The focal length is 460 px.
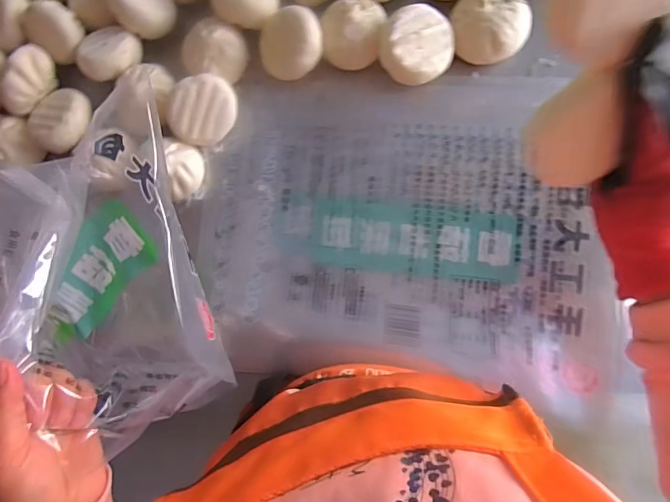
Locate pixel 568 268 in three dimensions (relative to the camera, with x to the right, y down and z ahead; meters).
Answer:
(0.234, 0.018, 0.511)

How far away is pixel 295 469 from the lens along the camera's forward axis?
0.752 ft

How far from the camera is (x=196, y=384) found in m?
0.361

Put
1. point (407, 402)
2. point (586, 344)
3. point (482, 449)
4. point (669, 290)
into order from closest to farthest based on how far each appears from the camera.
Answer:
point (482, 449) → point (407, 402) → point (669, 290) → point (586, 344)

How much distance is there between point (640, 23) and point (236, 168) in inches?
14.97

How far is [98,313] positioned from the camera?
16.44 inches

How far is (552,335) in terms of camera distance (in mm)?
504

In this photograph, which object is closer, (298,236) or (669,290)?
(669,290)

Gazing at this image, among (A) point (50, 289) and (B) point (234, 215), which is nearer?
(A) point (50, 289)

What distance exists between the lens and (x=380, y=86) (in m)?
0.538

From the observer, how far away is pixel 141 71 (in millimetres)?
510

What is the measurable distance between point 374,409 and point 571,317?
328 millimetres

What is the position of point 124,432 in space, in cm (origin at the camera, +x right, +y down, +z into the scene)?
(-14.4, 12.4, 29.7)

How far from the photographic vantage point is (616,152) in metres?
0.336

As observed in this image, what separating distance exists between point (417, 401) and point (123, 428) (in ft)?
0.641

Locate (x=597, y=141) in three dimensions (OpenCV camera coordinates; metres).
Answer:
(0.171, -0.072, 0.336)

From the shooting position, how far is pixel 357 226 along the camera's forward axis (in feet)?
1.724

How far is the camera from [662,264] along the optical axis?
1.131 ft

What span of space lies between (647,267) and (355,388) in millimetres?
218

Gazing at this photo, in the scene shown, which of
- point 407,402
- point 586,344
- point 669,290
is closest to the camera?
point 407,402

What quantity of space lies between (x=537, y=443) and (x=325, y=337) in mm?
293

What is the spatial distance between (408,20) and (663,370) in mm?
379

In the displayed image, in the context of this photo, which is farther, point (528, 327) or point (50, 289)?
point (528, 327)
